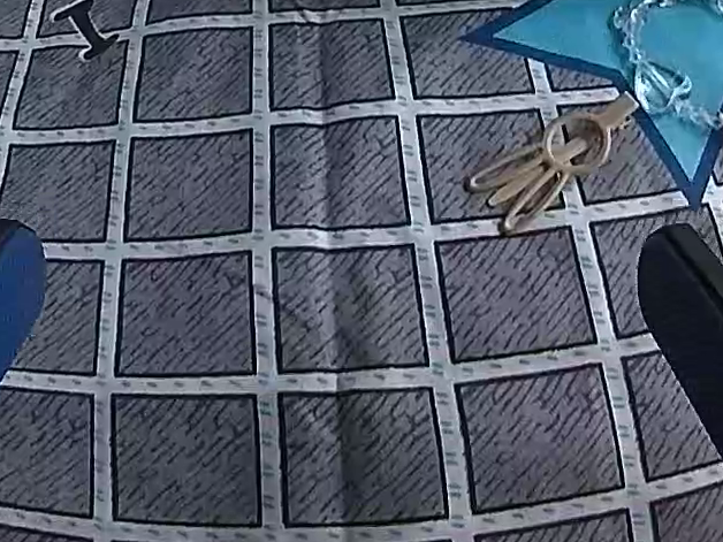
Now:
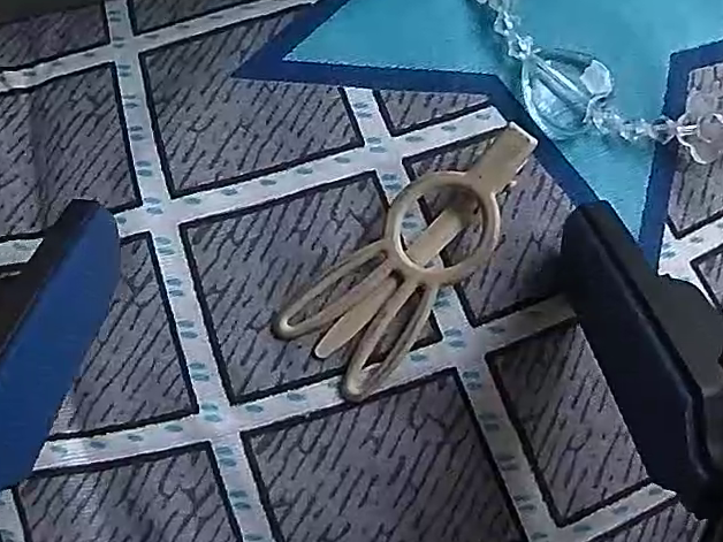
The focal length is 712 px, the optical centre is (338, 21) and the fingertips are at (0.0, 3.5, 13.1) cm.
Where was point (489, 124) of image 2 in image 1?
[611, 96]
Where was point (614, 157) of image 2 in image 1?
[684, 130]
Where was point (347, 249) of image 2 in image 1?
[516, 147]
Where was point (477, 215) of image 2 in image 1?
[596, 142]
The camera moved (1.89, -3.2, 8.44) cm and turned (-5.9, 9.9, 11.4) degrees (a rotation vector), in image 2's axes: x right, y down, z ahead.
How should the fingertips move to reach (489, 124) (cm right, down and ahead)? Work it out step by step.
Match in image 1: (611, 96)
Lens distortion: large, but it has little effect on this depth
Corrected for the turn = (611, 96) rotated by (5.9, -9.9, -11.4) degrees = (479, -20)
Shift in y = -20 − 124 = -144 px
Pixels from centre = -20 − 21 = -41 px
Depth = (focal length × move down − pixels from centre × move ahead) / shift = (712 × (-3.2) − (-41) × 8.44) / (-144) = (-2278.4 − (-346.04)) / (-144) = -1932.36 / (-144) = 13.4 cm
Right of the camera = (x − centre x) × depth / focal length = (489 − 338) × 13.4 / 712 = 2.8 cm
Down from the camera = (y − centre y) × depth / focal length = (124 − 21) × 13.4 / 712 = 1.9 cm
From the fingertips = (right, down, depth) − fingertips = (2.8, 1.9, 13.4) − (0.0, 3.5, 13.1) = (2.8, -1.6, 0.3) cm
Between the fingers? maybe
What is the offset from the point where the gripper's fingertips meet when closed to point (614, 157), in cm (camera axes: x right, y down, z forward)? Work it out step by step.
Match in image 1: (684, 130)
Lens distortion: large, but it has little effect on this depth
Corrected for the turn = (684, 130) rotated by (5.9, -9.9, -11.4) degrees = (548, -2)
Shift in y = -2 − 157 = -159 px
Pixels from centre = -2 − 21 = -23 px
Depth = (focal length × move down − pixels from centre × move ahead) / shift = (712 × (-3.2) − (-23) × 8.44) / (-159) = (-2278.4 − (-194.12)) / (-159) = -2084.28 / (-159) = 13.1 cm
Right of the camera ≈ 5.4 cm
Down from the camera ≈ 2.7 cm
From the fingertips = (right, down, depth) − fingertips = (5.4, 2.7, 13.1) − (0.0, 3.5, 13.1) = (5.4, -0.8, 0.0) cm
Between the fingers? no
